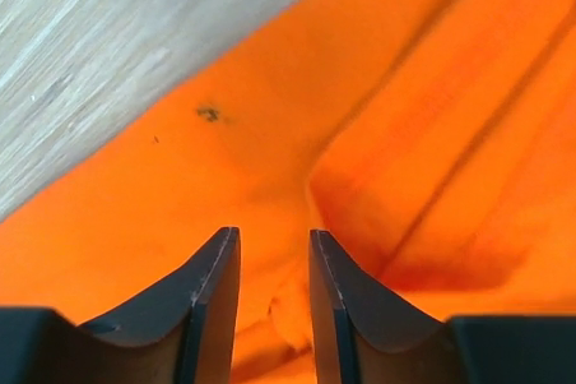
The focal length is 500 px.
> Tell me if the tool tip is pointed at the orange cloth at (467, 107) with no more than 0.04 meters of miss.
No
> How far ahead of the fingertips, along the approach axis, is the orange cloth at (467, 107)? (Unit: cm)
~4.5 centimeters
